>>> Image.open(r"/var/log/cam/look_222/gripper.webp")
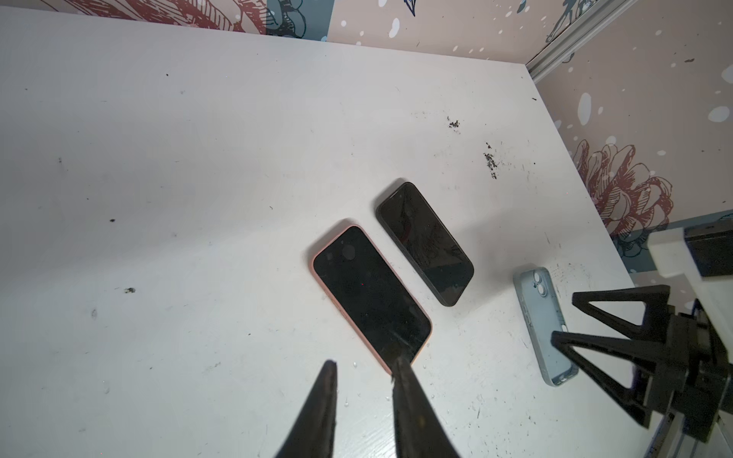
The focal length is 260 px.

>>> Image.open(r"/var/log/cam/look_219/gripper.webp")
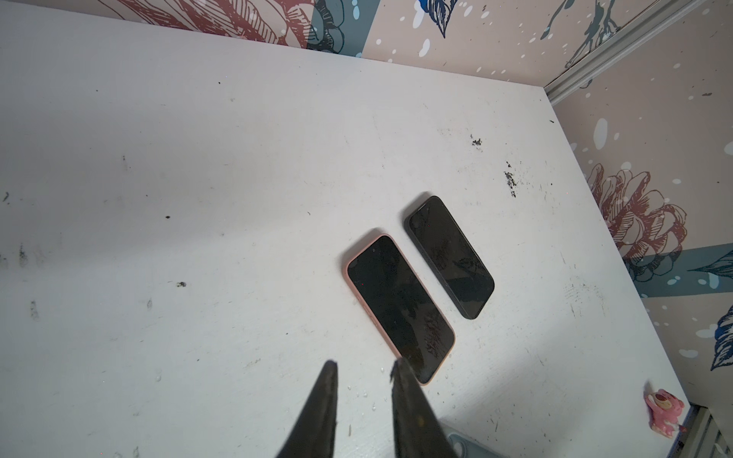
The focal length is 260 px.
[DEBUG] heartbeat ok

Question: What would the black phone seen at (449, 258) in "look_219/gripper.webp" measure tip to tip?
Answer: 14.9 cm

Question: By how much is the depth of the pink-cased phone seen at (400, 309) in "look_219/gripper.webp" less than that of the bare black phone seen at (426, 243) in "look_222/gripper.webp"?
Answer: 4.5 cm

